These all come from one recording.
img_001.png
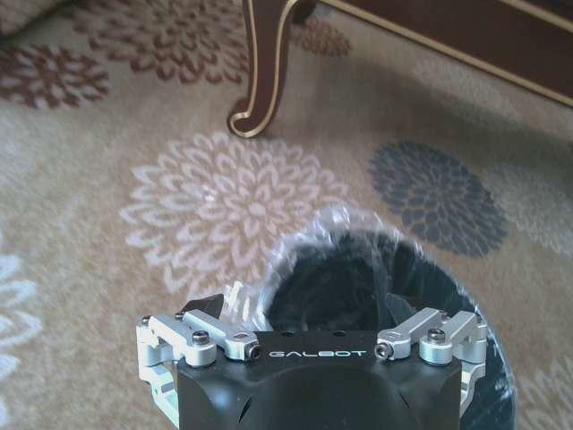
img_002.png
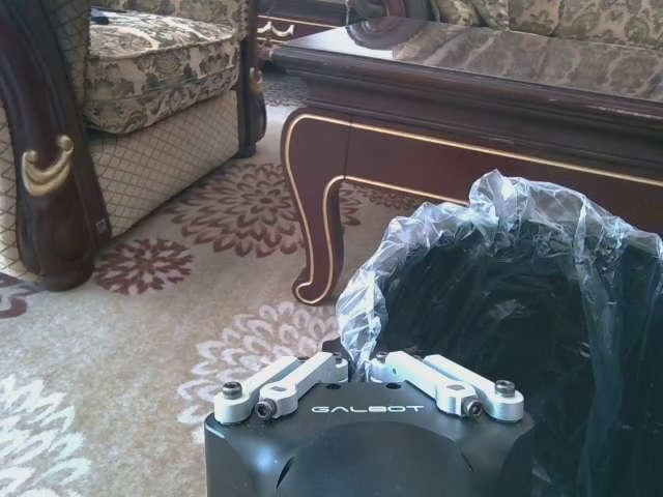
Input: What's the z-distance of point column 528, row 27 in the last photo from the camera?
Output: approx. 192 cm
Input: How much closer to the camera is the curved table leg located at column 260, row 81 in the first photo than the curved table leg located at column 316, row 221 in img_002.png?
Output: 11 cm
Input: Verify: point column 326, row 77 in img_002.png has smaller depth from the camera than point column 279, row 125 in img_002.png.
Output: yep
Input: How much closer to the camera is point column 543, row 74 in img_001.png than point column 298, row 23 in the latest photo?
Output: 122 cm
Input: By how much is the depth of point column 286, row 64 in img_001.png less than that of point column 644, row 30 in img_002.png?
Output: 116 cm
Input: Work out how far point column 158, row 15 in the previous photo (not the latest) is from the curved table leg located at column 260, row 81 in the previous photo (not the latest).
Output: approx. 54 cm
